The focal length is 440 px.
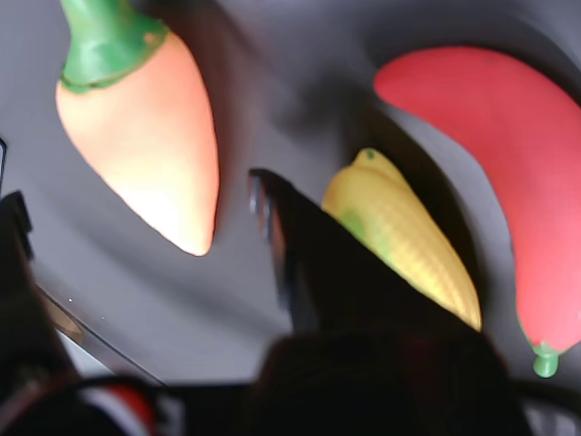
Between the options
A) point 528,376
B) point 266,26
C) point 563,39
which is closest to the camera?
point 563,39

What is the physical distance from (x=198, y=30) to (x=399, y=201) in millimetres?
84

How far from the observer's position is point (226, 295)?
23.8cm

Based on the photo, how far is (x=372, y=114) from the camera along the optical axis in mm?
130

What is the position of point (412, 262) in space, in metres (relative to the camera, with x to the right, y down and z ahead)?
(0.034, 0.012, 0.118)

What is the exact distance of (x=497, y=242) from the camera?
5.65 inches

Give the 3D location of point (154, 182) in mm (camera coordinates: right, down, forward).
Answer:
(-42, -11, 130)

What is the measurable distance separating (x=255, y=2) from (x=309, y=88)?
32mm

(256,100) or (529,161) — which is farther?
(256,100)

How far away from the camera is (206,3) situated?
12.2cm

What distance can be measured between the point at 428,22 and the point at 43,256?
331 mm

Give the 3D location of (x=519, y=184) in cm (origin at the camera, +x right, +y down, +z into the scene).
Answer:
(5.8, -0.8, 9.7)

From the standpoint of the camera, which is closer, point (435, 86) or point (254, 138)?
point (435, 86)

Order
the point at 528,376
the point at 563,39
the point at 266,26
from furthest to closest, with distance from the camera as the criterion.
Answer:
1. the point at 528,376
2. the point at 266,26
3. the point at 563,39

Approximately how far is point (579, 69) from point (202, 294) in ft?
0.73

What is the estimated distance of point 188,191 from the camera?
0.14 metres

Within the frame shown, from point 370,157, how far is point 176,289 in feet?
0.55

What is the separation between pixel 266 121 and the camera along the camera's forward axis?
147 mm

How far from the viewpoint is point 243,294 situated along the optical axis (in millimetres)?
229

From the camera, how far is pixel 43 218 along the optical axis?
0.864ft

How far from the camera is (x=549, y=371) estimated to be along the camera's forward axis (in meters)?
0.14

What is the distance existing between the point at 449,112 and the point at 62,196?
0.733ft

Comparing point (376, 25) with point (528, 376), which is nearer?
point (376, 25)
